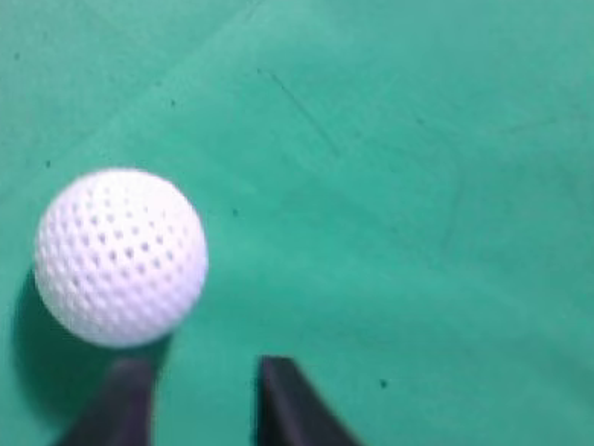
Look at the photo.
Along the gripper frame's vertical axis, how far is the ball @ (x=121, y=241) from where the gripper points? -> up: 1.4 cm
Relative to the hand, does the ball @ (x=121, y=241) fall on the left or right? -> left
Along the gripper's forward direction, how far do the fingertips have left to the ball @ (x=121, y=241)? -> 3.9 cm
